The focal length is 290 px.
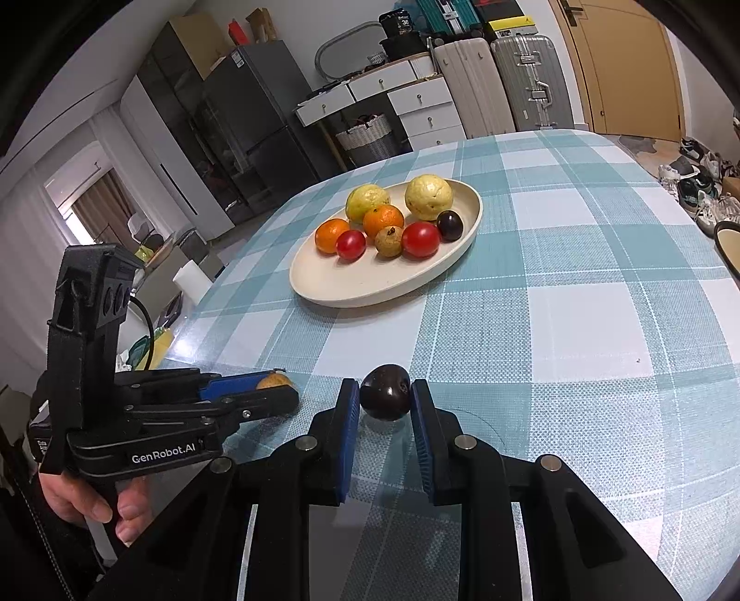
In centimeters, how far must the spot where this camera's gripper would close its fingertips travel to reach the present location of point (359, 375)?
6.4

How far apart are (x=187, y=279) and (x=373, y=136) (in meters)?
1.568

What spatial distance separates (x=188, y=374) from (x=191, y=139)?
10.097 feet

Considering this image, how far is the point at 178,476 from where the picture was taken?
18.6 centimetres

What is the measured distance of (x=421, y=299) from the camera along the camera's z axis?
0.215m

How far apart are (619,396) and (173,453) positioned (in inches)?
9.31

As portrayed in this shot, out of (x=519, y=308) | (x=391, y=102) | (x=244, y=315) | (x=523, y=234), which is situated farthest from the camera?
(x=391, y=102)

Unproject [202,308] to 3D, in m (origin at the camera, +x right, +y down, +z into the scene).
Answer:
(-0.306, -0.019, 0.411)

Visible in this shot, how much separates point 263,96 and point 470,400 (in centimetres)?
226.9

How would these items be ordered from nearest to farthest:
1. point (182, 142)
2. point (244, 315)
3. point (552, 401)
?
point (552, 401)
point (244, 315)
point (182, 142)

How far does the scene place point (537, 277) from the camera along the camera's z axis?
184 millimetres

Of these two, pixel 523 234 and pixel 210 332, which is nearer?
pixel 523 234

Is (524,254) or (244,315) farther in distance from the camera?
(244,315)

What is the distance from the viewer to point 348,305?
219 millimetres

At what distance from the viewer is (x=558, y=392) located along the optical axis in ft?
0.419

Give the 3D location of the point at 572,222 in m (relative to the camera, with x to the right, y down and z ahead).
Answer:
(0.169, -0.087, 0.203)

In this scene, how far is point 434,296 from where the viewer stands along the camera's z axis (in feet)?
0.697

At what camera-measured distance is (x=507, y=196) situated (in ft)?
0.882

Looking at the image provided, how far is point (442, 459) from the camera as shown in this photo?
2.80 inches

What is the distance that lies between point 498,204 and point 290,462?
294mm

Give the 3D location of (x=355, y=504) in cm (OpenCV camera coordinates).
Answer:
(-1.5, 10.0, 13.1)

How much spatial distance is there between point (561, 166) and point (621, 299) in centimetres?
23.3

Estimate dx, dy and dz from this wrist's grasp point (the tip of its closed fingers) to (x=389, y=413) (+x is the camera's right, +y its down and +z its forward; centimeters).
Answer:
(0.1, 0.3, -1.2)

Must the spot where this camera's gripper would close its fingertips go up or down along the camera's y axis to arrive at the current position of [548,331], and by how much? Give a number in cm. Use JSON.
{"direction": "up", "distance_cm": 2.9}

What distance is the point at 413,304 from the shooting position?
0.705 ft

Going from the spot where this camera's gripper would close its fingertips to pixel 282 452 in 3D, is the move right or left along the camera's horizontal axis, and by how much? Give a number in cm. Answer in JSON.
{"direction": "left", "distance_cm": 2.9}

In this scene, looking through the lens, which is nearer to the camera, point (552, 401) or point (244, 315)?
point (552, 401)
